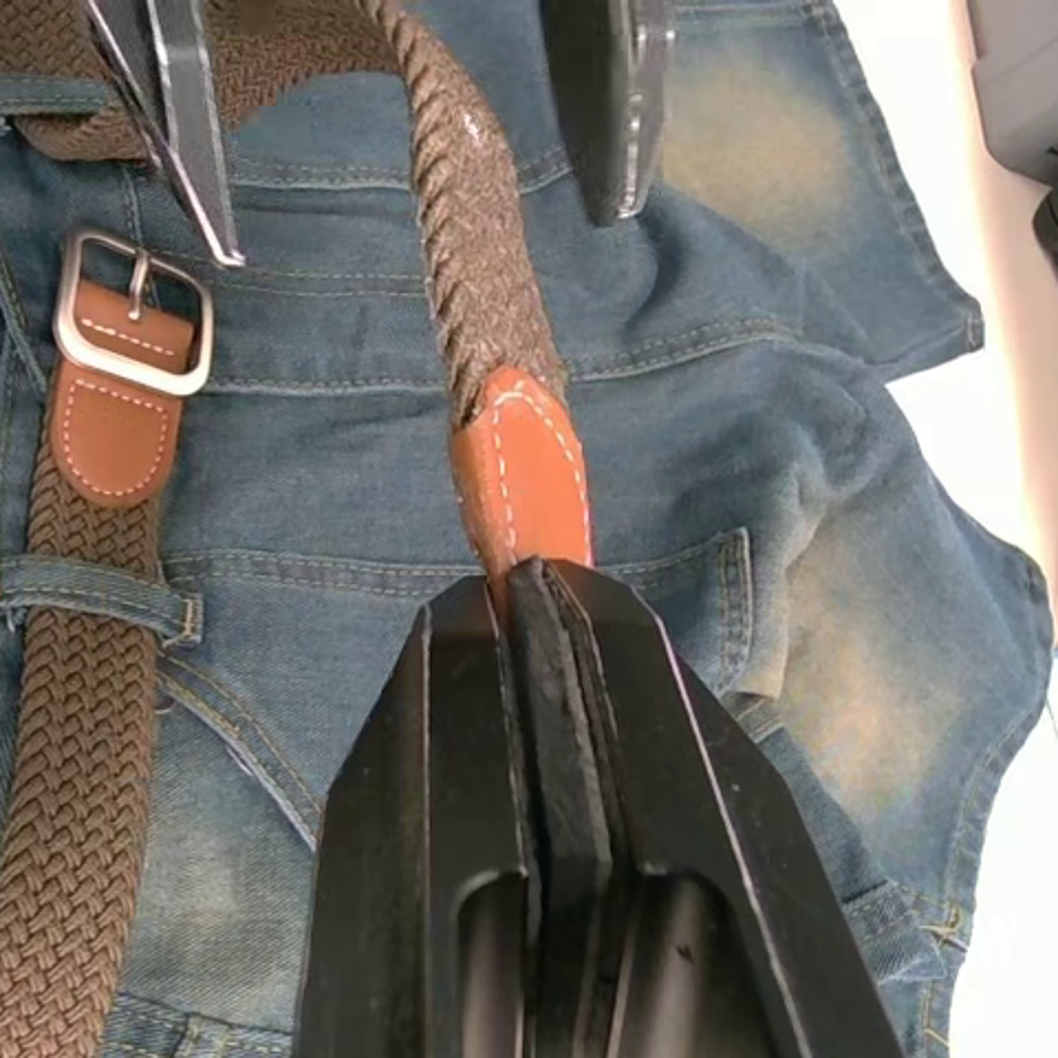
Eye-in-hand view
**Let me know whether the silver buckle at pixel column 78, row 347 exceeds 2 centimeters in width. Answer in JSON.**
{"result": true}

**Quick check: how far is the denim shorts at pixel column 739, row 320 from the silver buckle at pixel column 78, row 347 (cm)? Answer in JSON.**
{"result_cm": 23.8}

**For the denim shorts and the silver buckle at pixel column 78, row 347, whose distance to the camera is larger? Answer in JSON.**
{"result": "denim shorts"}

